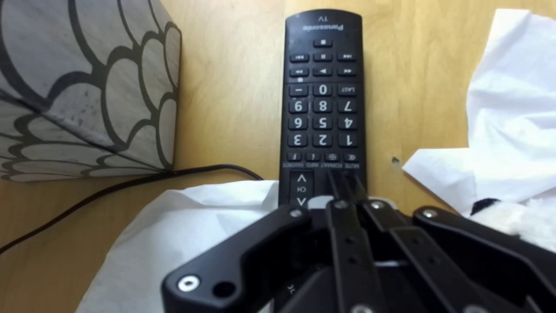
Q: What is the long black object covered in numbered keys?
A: A Panasonic TV remote
Q: What's the range from the camera to the buttons at (x=323, y=123), in millimeters? Number only.
A: 189
Q: Please report the distance between the lens and pixel (x=523, y=109). I need it in millimeters. Number only.
A: 198
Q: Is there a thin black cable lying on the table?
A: Yes, a thin black cable runs across the left side of the table.
Q: Please tell me the depth of the black remote at (x=323, y=78) as seen from the camera. I need it in millimeters. Number only.
A: 198
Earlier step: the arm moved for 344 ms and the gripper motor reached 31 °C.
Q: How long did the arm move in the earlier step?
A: The arm moved for 344 ms.
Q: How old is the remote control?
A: I can't tell the remote's age from the photo.
